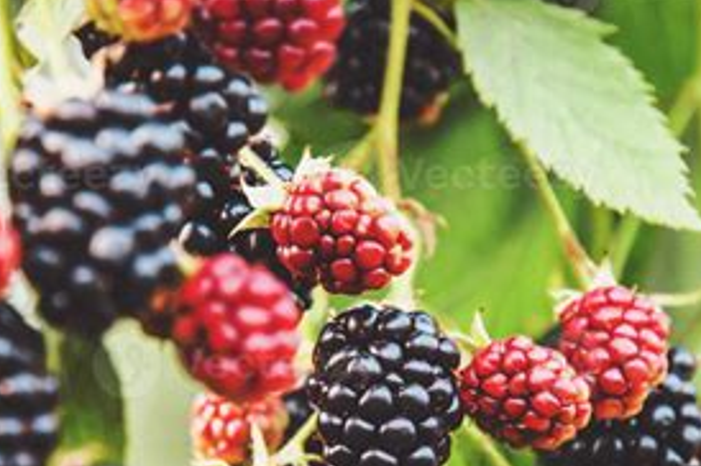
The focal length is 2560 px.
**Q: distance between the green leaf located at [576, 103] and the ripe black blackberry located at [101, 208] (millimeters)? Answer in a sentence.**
The segment joining the green leaf located at [576, 103] and the ripe black blackberry located at [101, 208] has a length of 97 mm.

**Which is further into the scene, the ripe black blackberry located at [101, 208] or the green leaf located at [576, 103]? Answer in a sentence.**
Of the ripe black blackberry located at [101, 208] and the green leaf located at [576, 103], the one farther from the camera is the green leaf.

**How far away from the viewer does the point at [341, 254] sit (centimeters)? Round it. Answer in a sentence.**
Looking through the camera, the point at [341, 254] is about 28 cm away.

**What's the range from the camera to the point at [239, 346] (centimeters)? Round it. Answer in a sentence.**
The distance from the camera to the point at [239, 346] is 24 cm.

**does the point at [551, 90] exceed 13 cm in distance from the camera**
yes

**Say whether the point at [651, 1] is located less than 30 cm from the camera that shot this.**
no

